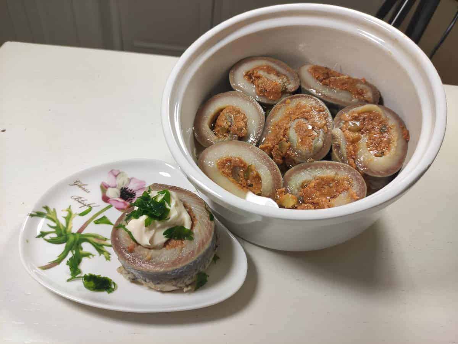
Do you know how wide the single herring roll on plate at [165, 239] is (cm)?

7.6

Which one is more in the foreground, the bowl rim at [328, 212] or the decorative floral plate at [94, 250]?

bowl rim

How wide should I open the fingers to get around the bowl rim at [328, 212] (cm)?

19.9

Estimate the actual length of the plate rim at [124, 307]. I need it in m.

0.169

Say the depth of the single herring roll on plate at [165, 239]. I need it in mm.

411

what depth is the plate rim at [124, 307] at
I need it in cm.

40.6

